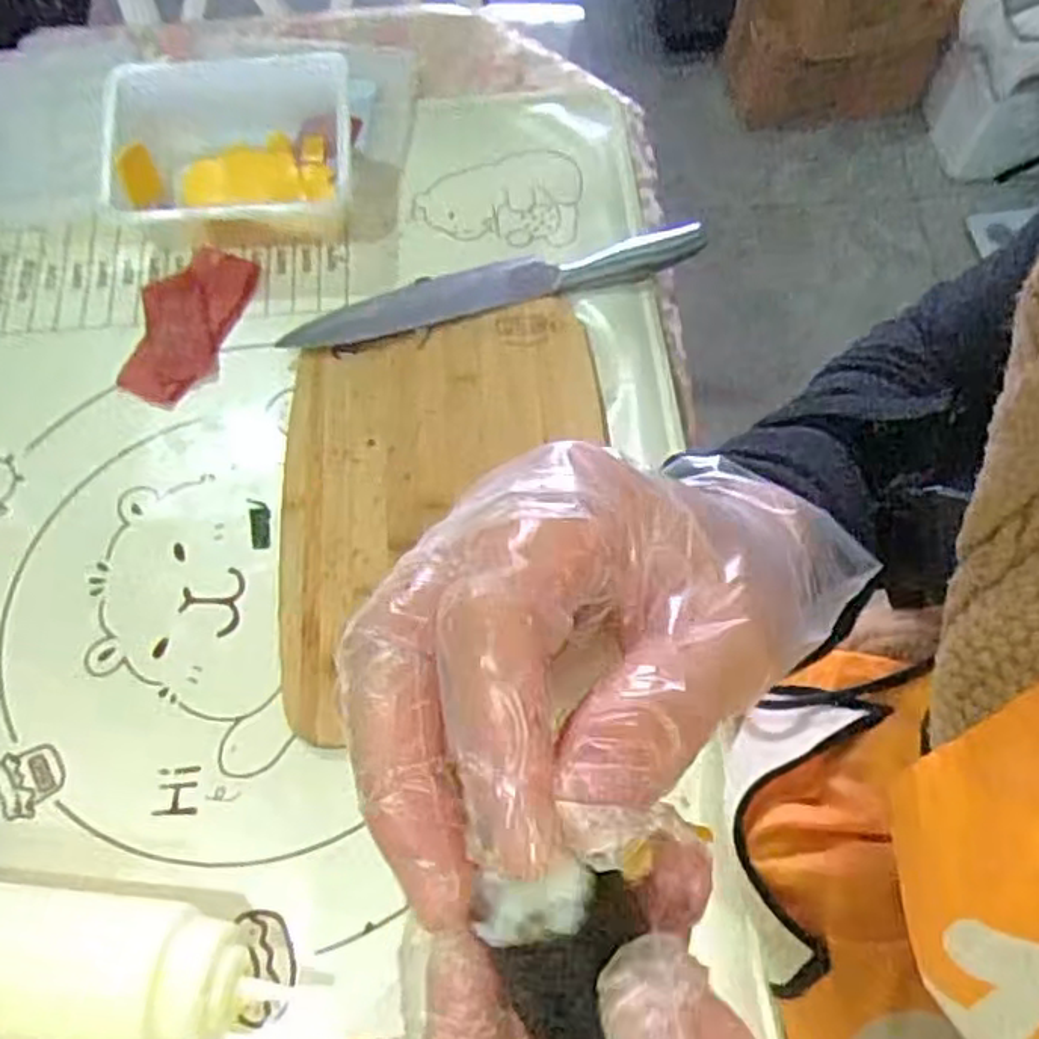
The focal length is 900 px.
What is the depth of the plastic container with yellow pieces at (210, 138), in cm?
60.3
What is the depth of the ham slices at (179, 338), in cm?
59.3
